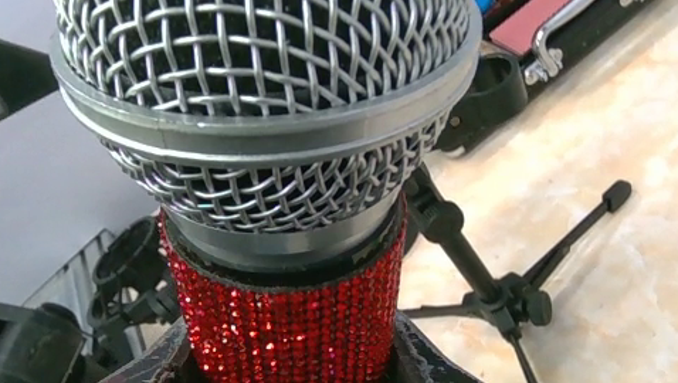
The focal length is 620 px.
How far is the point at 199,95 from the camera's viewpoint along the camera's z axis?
0.068 metres

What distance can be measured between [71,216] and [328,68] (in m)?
0.800

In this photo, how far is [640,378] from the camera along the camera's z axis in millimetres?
346

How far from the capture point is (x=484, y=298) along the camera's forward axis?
0.372m

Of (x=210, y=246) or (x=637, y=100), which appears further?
(x=637, y=100)

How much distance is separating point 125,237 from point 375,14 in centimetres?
33.8

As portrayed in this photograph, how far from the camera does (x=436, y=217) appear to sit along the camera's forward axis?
0.294 meters

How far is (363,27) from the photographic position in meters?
0.068

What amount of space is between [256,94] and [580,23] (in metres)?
0.493

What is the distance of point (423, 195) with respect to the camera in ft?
0.996

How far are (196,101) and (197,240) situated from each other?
0.084 feet

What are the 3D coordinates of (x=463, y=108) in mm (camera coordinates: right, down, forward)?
(55, -36, 278)

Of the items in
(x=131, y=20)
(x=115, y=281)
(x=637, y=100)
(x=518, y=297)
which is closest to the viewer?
(x=131, y=20)

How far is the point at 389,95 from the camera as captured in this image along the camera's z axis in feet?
0.235

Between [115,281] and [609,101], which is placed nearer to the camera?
[115,281]

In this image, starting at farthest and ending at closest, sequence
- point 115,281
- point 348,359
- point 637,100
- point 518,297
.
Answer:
point 637,100 → point 518,297 → point 115,281 → point 348,359

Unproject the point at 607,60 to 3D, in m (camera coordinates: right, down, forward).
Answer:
(0.220, -0.107, 0.517)

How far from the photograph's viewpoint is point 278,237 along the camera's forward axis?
0.083 m

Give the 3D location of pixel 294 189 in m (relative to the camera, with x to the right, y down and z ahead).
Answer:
(-0.006, 0.000, 0.075)

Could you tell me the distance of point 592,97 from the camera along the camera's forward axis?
0.501 m

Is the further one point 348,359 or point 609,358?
point 609,358

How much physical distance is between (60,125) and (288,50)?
2.451 feet

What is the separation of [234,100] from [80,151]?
0.757 meters
